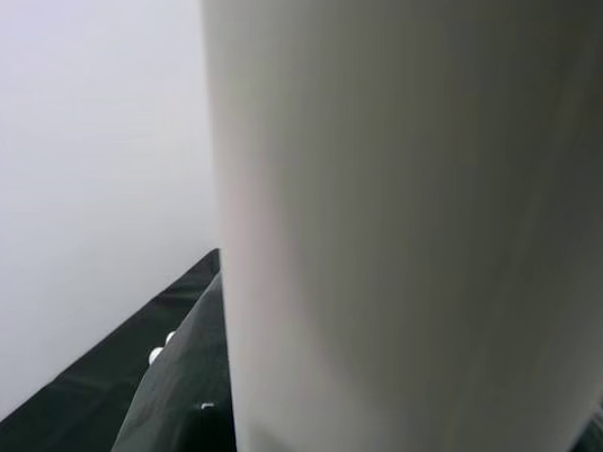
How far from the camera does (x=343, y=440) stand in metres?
0.061

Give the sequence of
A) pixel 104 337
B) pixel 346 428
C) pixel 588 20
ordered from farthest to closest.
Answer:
pixel 104 337 > pixel 346 428 > pixel 588 20

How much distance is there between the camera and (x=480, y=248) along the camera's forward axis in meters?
0.049

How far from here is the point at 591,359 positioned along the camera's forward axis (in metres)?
0.060

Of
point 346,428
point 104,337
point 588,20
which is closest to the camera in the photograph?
point 588,20

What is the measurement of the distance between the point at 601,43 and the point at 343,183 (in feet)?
0.089

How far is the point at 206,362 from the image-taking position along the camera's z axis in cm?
7.0

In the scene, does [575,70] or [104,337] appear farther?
[104,337]

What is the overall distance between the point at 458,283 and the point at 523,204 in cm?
1.1

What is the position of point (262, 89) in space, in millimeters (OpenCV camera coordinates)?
(-4, -15, 51)

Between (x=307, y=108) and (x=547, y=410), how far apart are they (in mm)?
50

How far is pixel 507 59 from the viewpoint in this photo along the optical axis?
0.139 feet

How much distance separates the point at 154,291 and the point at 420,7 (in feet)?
2.329

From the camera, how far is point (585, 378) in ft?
0.202

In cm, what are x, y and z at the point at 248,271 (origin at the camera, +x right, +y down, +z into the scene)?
(-0.7, 0.6, 6.4)

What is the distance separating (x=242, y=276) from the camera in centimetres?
6.5

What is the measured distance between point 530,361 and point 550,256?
0.049 ft

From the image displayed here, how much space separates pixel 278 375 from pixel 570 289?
0.124 ft

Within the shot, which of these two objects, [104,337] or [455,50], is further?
[104,337]

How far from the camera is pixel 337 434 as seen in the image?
6.1 cm

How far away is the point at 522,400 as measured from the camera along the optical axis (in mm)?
58

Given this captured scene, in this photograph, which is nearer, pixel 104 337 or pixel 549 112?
pixel 549 112

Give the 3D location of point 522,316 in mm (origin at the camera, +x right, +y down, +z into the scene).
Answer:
(25, 10, 53)
